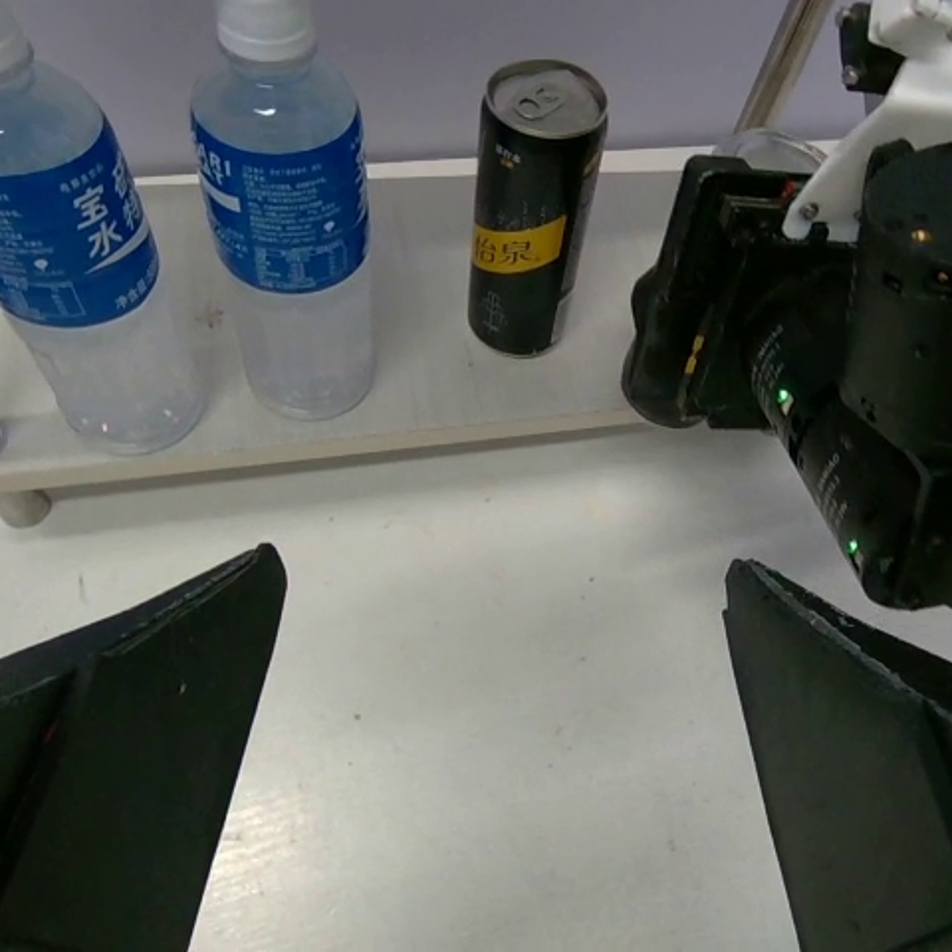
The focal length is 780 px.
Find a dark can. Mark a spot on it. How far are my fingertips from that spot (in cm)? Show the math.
Where the fingertips would meet: pixel (501, 573), depth ≈ 14.9 cm
Dark can: pixel (542, 133), depth ≈ 32.2 cm
Ahead = object depth − fingertip depth = 32.2 − 14.9 = 17.3 cm
Right of the fingertips ≈ 1.0 cm
Down from the fingertips ≈ -16.2 cm
Total distance = √(ahead² + right² + down²) = √(17.3² + 1.0² + (-16.2)²) = 23.7 cm
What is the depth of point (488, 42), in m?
0.551
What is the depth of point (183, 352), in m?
0.362
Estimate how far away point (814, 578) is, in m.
0.478
